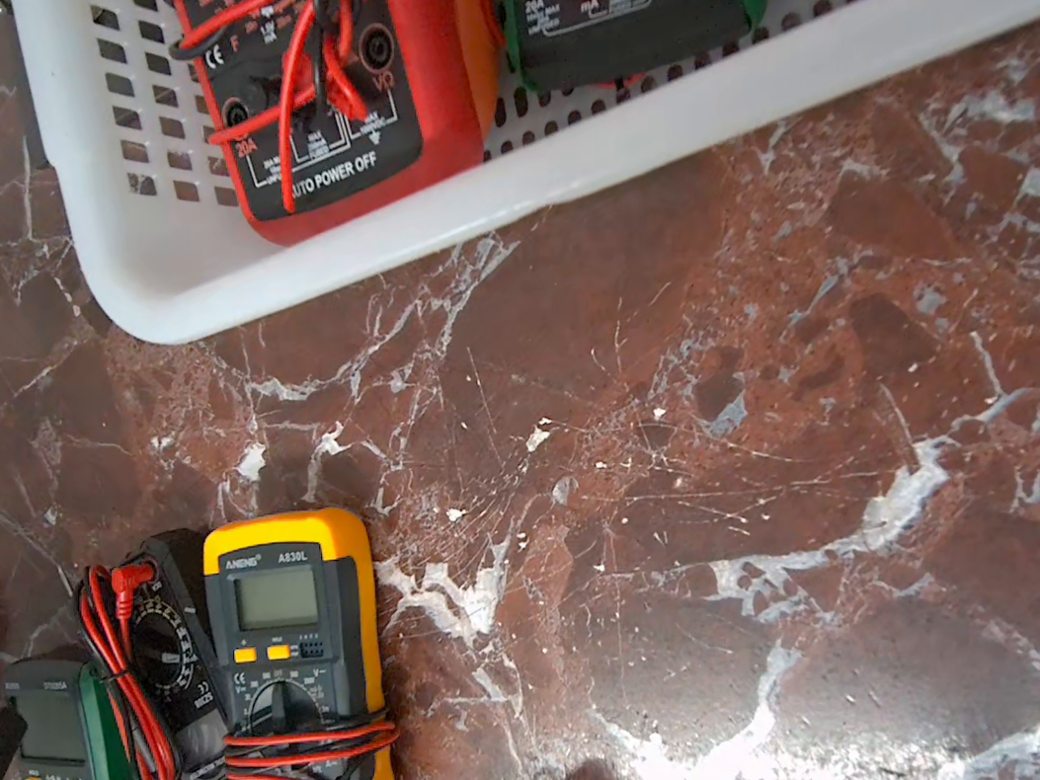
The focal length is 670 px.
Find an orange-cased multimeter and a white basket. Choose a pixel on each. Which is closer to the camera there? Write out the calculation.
Orange-cased multimeter: at (284, 566), depth ≈ 28.5 cm
White basket: at (186, 274), depth ≈ 21.0 cm
Comparison: 21.0 < 28.5
Answer: white basket
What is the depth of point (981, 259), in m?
0.20
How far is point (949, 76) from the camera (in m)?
0.20
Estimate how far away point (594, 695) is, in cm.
27.1
